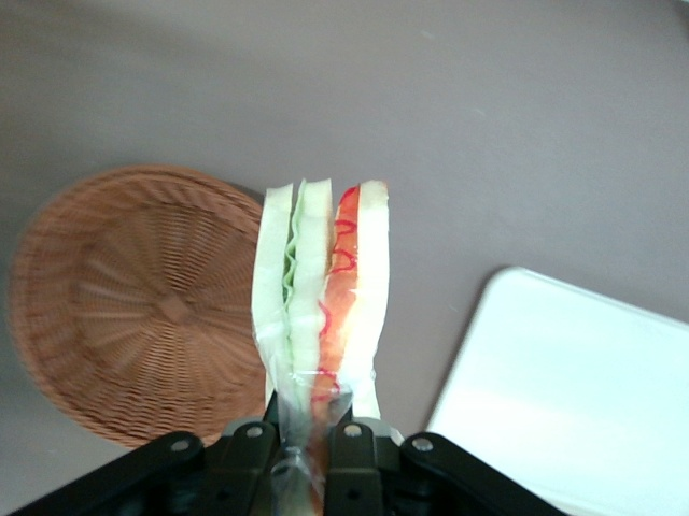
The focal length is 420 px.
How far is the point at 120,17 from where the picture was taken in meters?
0.404

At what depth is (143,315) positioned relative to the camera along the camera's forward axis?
0.449 m

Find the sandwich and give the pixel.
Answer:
[321, 306]

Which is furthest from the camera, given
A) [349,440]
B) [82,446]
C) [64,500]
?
[82,446]

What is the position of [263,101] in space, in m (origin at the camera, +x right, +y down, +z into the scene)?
(-0.086, -0.165, 0.423)

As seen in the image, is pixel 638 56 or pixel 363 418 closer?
pixel 363 418

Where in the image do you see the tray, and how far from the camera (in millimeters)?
[571, 398], 492 millimeters

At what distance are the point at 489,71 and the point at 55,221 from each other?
1.481ft

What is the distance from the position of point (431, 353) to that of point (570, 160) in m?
0.257

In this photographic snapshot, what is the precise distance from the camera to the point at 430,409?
0.490 metres

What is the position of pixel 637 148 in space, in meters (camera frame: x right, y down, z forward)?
(0.310, -0.123, 0.442)

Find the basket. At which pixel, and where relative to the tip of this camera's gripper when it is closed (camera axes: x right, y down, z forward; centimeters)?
(129,306), offset (-22.2, -0.6, 28.4)

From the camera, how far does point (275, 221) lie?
0.476 feet

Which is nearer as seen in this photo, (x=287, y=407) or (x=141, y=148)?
(x=287, y=407)

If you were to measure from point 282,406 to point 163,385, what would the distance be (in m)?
0.392

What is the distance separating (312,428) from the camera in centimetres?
12.2

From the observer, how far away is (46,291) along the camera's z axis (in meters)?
0.423

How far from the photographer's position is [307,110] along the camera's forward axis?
42.5 centimetres

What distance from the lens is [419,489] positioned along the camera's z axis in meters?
0.104

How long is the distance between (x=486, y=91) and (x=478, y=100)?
1.1cm
